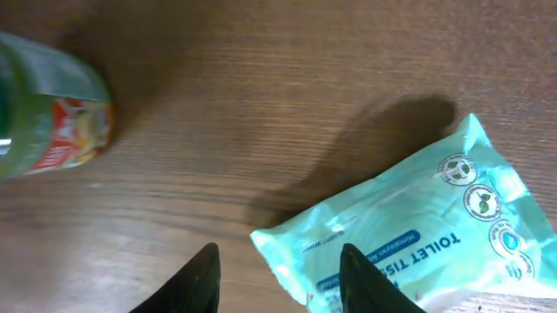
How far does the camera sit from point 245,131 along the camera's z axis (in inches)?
6.23

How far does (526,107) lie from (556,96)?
14 mm

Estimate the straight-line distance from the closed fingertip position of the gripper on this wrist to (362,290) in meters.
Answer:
0.034

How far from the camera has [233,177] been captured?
16.2 centimetres

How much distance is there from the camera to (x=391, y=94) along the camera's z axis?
14.7 cm

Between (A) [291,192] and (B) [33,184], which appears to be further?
(B) [33,184]

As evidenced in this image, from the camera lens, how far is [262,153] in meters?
0.158

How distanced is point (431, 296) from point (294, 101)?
0.108 metres

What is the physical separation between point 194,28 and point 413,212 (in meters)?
0.146

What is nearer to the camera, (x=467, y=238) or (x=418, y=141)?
(x=467, y=238)

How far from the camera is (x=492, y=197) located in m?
0.112

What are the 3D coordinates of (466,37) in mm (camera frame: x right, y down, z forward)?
(95, -59, 140)

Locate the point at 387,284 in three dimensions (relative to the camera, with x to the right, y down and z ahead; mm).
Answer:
(27, 31, 67)

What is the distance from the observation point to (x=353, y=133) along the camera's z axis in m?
0.151

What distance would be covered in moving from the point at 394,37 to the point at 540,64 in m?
0.070

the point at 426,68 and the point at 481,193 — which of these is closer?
the point at 481,193

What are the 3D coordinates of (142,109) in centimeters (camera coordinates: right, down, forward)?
(-7.8, -2.7, 16.5)

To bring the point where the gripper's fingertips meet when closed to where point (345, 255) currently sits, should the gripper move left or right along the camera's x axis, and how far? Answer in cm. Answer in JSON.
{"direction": "right", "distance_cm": 2.1}

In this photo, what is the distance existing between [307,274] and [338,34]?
122mm

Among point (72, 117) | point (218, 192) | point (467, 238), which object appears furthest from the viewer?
point (218, 192)

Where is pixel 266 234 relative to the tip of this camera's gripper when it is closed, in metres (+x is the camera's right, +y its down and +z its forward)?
(-0.005, 0.005, 0.049)

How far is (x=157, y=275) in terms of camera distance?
0.174 m

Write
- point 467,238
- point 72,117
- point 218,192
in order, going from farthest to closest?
point 218,192, point 72,117, point 467,238

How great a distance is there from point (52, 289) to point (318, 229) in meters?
0.183

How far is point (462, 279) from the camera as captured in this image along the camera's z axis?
0.109m

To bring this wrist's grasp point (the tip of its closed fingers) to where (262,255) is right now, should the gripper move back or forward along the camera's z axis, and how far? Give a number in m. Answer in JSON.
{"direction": "forward", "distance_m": 0.053}

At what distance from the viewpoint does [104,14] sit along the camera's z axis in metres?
0.164
